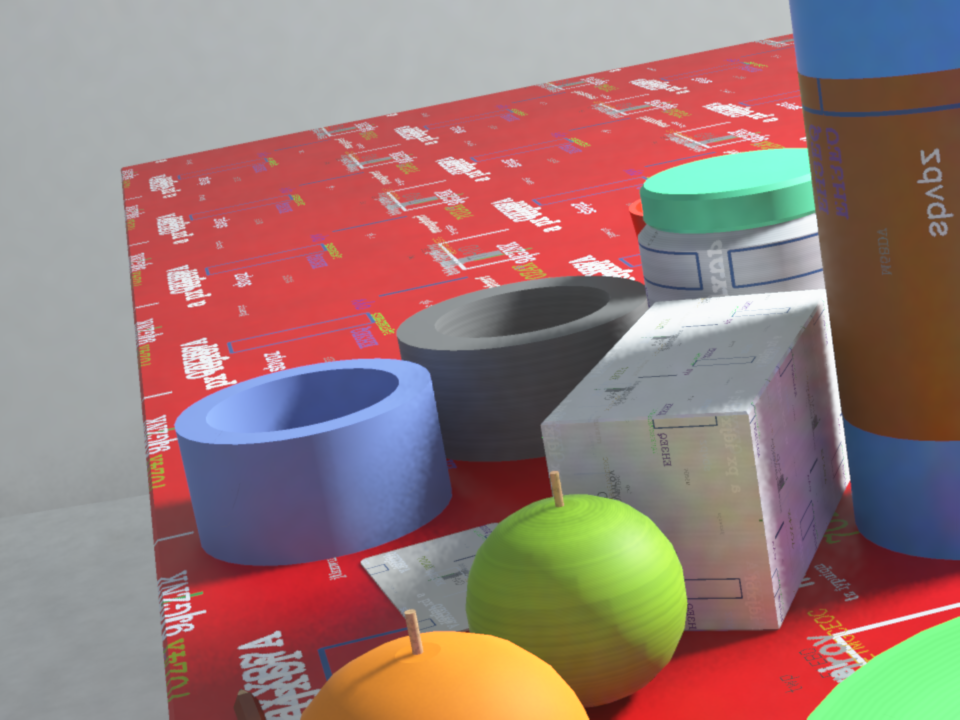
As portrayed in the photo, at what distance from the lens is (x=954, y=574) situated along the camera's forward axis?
1.935ft

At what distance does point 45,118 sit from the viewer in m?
3.215

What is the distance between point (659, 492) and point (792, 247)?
0.152m

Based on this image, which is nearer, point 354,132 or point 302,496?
point 302,496

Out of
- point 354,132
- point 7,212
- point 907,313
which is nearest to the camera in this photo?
point 907,313

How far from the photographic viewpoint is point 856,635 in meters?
0.560

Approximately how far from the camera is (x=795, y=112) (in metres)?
1.460

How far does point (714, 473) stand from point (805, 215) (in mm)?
161

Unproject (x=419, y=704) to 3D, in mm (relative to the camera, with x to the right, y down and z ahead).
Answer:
(-13, 75, 415)

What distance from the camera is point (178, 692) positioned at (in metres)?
0.605

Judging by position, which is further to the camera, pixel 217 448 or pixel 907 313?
pixel 217 448

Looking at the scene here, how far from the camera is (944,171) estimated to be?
1.849 feet

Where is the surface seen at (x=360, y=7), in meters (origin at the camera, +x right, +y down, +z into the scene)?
(-0.199, -0.586, 3.154)

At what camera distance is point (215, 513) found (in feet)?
2.326

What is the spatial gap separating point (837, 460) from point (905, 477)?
0.063m

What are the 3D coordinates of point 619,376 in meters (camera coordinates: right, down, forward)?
(0.045, 0.005, 0.611)

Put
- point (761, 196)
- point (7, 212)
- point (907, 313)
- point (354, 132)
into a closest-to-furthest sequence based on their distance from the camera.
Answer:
1. point (907, 313)
2. point (761, 196)
3. point (354, 132)
4. point (7, 212)

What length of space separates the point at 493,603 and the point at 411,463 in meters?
0.187

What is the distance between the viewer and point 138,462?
11.082ft

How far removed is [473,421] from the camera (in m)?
0.772

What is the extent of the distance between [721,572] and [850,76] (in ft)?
0.506

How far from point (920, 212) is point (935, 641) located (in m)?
0.135

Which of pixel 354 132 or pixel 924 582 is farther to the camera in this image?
pixel 354 132
